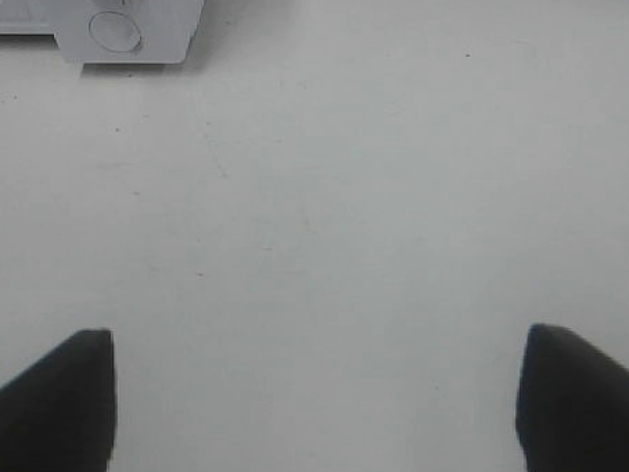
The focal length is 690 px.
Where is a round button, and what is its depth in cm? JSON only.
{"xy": [115, 31], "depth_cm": 50.4}
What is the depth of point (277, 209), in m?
0.449
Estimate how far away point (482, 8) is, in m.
0.584
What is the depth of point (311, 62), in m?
0.545
